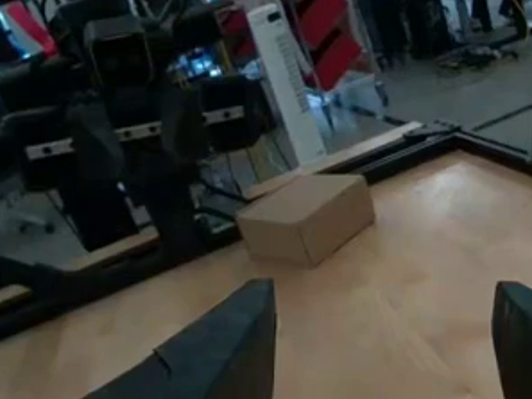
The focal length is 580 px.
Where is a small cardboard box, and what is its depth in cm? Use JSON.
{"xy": [300, 224], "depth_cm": 56.1}
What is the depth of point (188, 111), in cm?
45.7
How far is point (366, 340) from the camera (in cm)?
44.1
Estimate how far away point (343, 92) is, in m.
4.14
